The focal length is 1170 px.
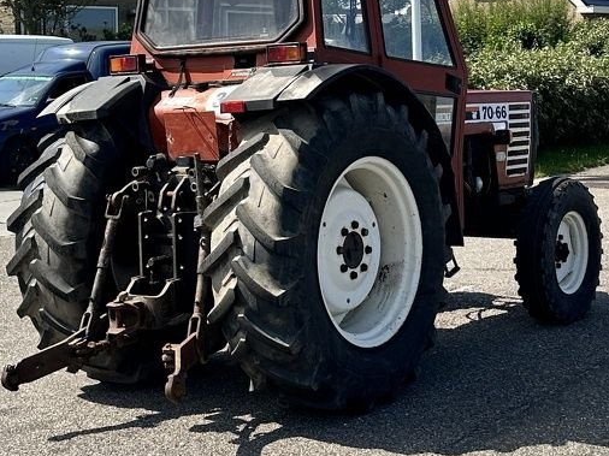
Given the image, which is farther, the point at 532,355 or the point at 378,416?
the point at 532,355

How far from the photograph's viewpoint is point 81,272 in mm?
5378

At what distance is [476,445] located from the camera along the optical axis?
4826 mm

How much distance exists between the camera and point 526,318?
714cm

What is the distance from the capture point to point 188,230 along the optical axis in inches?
208

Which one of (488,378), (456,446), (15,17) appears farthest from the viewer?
(15,17)

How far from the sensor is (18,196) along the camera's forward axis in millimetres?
13851

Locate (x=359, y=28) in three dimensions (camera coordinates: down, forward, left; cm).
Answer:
(-98, 567, -27)

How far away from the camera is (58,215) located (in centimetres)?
537

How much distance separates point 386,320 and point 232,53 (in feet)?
4.81

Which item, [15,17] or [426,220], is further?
[15,17]

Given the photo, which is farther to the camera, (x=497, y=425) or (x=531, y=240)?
(x=531, y=240)

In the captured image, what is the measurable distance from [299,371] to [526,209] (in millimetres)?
2467

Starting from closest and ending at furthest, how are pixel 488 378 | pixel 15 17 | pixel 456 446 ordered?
1. pixel 456 446
2. pixel 488 378
3. pixel 15 17

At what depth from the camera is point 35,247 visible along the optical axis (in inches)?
215

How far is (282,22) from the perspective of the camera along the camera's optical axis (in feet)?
18.0

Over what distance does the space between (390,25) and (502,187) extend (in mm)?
1703

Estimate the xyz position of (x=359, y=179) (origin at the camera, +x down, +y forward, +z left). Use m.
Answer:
(-0.22, 5.44, -0.26)

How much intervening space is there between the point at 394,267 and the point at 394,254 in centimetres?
6

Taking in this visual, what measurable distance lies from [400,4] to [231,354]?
220 centimetres

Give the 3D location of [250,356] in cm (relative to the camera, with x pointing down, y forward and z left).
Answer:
(52, 480, 22)

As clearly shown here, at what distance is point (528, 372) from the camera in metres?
5.89

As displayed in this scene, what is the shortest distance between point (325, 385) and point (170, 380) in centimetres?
65
